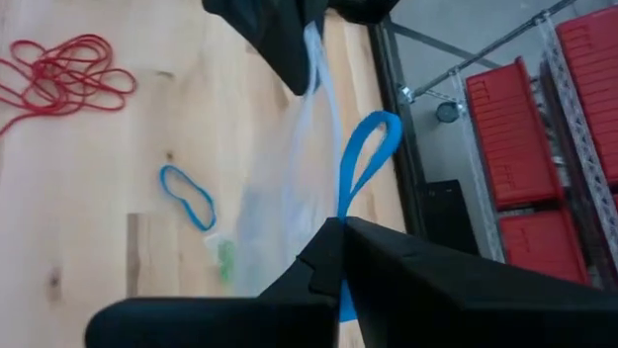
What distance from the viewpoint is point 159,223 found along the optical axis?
308mm

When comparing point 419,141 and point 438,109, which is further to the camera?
point 438,109

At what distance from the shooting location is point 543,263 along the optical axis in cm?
105.9

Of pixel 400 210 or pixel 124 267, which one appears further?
pixel 400 210

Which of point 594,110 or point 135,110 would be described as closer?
point 135,110

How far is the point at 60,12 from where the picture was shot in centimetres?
31.4

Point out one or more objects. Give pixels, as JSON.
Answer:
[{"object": "blue rubber band", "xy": [365, 157]}, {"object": "single blue band", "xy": [185, 196]}]

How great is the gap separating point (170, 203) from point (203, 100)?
4.87 inches

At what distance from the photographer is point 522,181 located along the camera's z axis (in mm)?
1144

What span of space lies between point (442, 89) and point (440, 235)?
0.956 m

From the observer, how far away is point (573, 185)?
1.033 meters

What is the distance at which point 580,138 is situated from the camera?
944mm

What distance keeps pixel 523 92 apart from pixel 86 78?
53.39 inches

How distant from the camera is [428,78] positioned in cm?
189.1

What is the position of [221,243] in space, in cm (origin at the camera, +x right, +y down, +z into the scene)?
(-9.0, 7.2, 33.2)

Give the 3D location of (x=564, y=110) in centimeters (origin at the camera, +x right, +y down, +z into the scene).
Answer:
(78.7, -19.7, 98.0)

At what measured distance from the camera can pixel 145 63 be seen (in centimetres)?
34.3

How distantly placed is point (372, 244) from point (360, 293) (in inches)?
0.57
